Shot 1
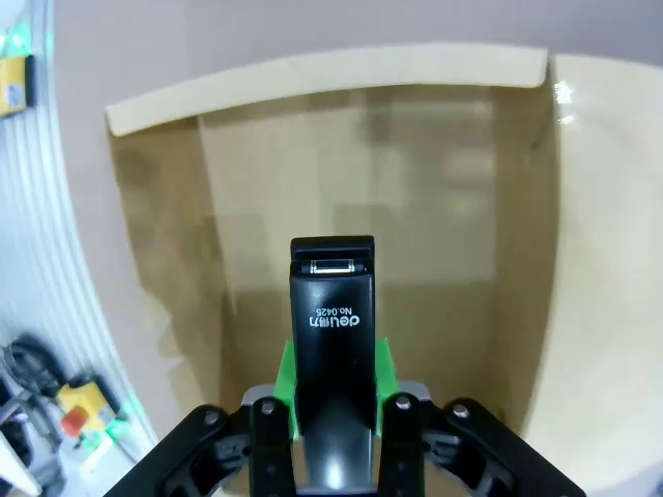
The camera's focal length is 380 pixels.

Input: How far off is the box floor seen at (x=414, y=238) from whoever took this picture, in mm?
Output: 222 mm
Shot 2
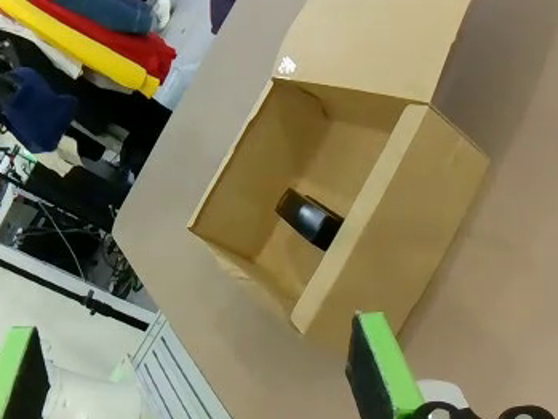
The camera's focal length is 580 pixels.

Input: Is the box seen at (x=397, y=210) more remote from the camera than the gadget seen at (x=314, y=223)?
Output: no
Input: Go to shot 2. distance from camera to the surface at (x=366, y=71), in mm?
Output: 460 mm
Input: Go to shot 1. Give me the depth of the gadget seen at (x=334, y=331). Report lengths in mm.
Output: 116 mm
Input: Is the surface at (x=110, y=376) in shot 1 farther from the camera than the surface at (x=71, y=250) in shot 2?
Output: no
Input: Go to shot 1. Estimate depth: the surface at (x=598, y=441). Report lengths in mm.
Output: 154 mm
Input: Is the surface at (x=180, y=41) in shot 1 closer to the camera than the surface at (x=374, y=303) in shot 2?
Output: yes
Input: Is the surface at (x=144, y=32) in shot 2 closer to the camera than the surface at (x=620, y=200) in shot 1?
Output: no
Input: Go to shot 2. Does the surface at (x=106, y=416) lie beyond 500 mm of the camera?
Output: yes
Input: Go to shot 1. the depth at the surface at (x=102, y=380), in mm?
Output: 504 mm
